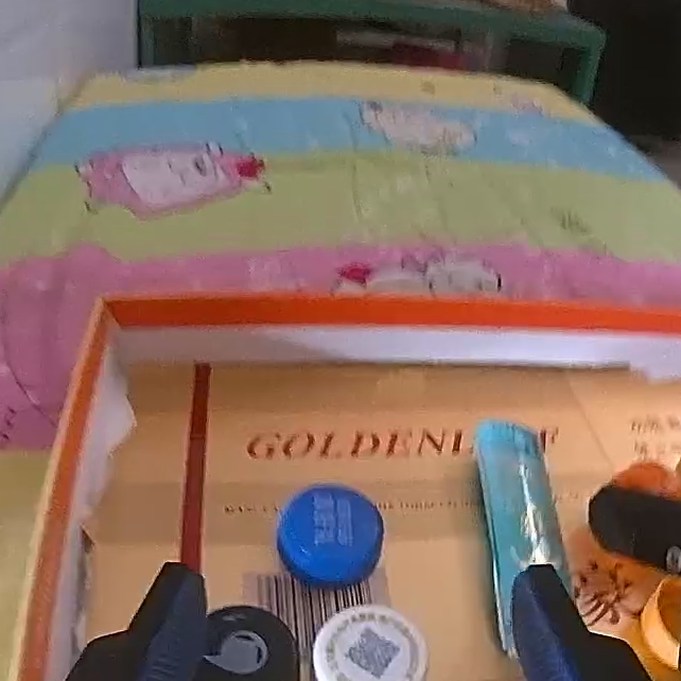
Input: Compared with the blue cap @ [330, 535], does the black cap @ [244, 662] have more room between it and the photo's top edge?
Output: yes
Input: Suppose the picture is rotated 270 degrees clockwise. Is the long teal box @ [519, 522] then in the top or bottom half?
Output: top
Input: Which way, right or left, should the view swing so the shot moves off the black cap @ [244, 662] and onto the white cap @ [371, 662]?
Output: right
